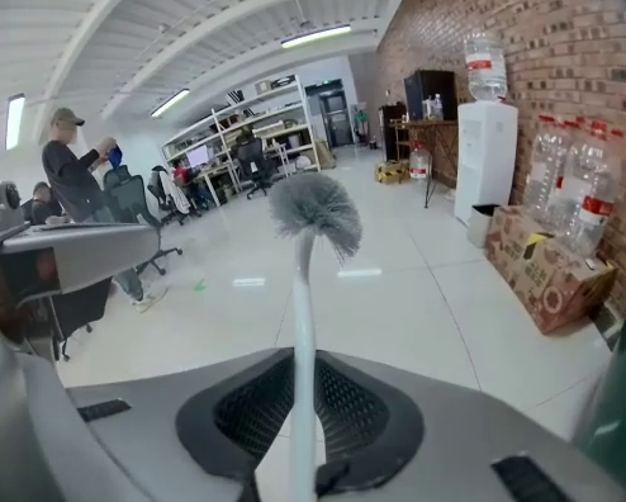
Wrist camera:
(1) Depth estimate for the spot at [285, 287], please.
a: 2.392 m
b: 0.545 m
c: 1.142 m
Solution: c
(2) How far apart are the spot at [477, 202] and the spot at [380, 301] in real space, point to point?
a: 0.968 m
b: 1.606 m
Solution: a
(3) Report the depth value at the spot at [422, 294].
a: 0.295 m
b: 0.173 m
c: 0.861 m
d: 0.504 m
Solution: c
